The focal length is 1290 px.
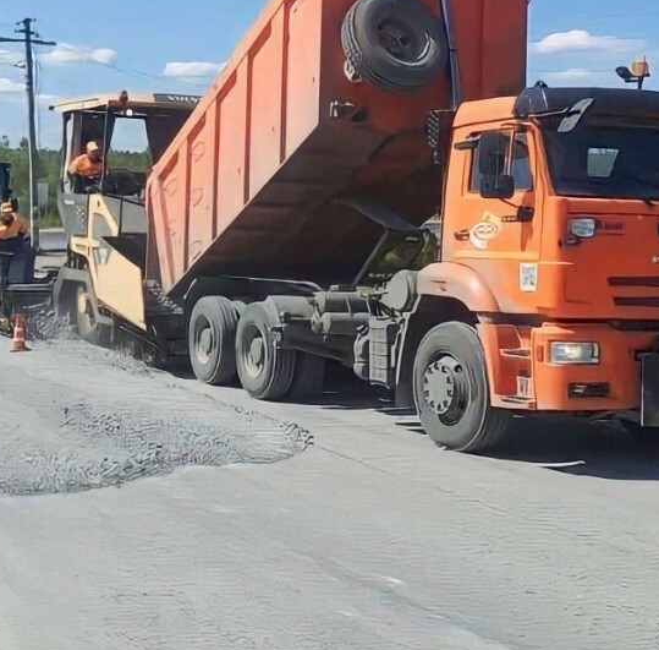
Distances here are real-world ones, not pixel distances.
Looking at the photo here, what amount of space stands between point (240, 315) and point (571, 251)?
4696mm

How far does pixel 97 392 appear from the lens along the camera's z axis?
1152 cm

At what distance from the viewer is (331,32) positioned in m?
9.99

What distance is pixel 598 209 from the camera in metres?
8.34

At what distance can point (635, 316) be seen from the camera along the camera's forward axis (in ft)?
27.8

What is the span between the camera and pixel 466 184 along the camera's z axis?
30.5ft

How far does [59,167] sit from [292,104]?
20.8 feet

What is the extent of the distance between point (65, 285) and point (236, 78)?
18.0 ft

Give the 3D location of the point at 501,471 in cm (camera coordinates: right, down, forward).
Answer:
(115, 97, 862)

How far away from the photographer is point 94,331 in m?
15.5

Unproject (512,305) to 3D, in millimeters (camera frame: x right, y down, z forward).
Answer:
(1231, -132, 8612)

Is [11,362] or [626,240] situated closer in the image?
[626,240]

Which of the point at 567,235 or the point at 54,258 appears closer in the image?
the point at 567,235

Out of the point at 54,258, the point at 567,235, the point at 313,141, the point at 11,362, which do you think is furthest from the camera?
the point at 54,258

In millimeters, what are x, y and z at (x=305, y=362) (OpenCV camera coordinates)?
(-219, 338, 11723)

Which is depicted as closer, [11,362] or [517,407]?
[517,407]

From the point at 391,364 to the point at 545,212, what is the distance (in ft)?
7.38

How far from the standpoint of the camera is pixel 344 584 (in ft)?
19.6

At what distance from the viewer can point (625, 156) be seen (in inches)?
342

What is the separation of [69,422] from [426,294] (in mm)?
2869

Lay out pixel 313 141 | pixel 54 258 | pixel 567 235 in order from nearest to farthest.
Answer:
pixel 567 235, pixel 313 141, pixel 54 258

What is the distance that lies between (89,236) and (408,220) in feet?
17.0

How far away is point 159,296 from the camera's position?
13.7 metres
